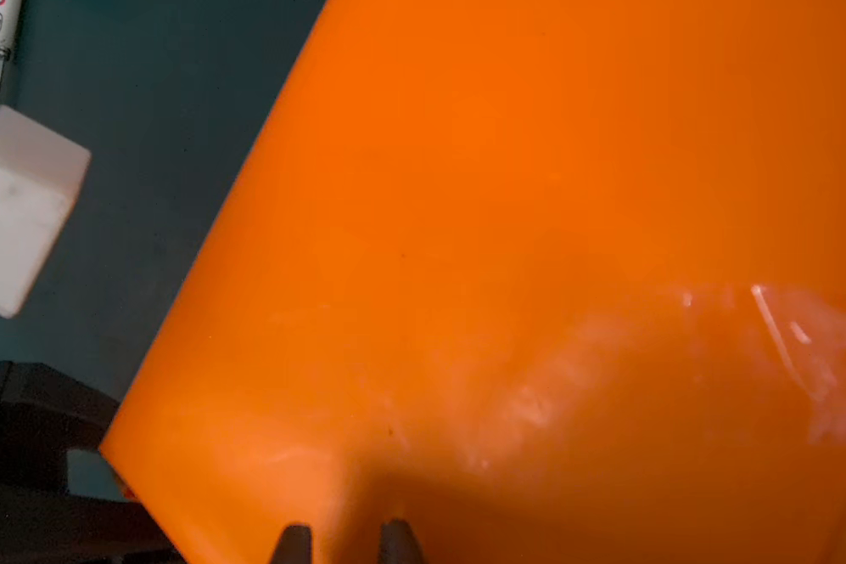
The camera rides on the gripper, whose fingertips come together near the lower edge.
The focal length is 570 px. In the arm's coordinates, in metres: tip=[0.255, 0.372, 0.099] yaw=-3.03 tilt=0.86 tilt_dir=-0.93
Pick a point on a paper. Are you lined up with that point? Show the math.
Paper: pixel (648, 135)
Going straight down, the gripper lands at: (348, 547)
Offset right in the picture ≈ 0.053 m
Offset up in the picture ≈ 0.059 m
Picture right, in the arm's axes = (cos(yaw), sin(yaw)) = (cos(-3.03), sin(-3.03)) = (-0.994, -0.111)
Picture up, in the arm's axes = (-sin(yaw), cos(yaw)) = (0.111, -0.994)
Move = offset right × picture right + offset up × picture up = 0.053 × (-0.994, -0.111) + 0.059 × (0.111, -0.994) = (-0.046, -0.065) m
New position = tip + move = (0.255, 0.372) + (-0.046, -0.065) = (0.209, 0.307) m
Distance to move = √((-0.046)² + (-0.065)²) = 0.080 m
Lined up (within 0.02 m)? 0.080 ≥ 0.02, so no
